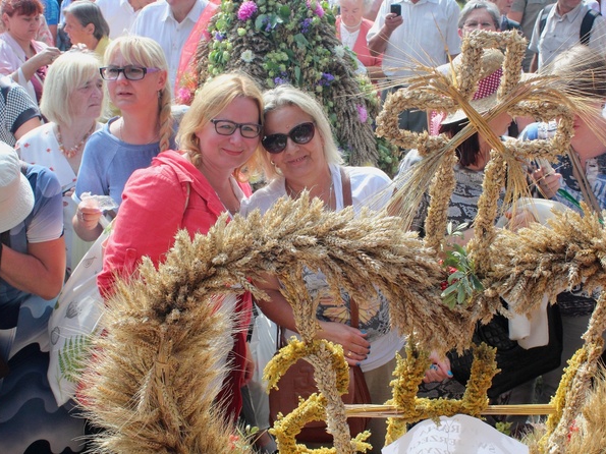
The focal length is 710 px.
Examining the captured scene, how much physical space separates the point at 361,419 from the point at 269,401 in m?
0.34

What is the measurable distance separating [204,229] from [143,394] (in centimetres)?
82

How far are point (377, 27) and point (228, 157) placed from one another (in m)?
3.05

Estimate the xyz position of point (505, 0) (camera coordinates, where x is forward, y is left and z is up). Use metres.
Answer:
(5.85, -1.67, 1.86)

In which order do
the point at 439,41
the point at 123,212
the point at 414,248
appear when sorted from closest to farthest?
1. the point at 414,248
2. the point at 123,212
3. the point at 439,41

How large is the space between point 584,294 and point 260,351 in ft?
3.93

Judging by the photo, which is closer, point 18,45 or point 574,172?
point 574,172

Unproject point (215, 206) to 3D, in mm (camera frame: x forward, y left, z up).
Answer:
(2305, 282, 67)

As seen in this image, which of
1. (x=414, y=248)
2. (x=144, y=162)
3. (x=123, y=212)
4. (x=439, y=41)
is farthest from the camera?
(x=439, y=41)

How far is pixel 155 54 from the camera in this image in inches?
125

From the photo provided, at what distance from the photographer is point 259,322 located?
2.68 m

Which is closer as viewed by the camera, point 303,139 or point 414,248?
point 414,248

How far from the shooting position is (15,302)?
249 cm

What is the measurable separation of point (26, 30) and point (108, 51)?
2.18 m

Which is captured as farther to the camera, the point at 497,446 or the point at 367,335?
the point at 367,335

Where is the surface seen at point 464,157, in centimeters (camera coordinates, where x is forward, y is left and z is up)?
(252, -57, 25)

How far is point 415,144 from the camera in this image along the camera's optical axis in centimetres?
150

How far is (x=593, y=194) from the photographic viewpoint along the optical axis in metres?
2.51

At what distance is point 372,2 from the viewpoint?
608 centimetres

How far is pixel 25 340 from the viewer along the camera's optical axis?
8.28 feet

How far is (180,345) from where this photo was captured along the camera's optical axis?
153 centimetres

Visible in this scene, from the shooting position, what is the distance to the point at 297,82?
3.62 m

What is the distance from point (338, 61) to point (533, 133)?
1284 millimetres
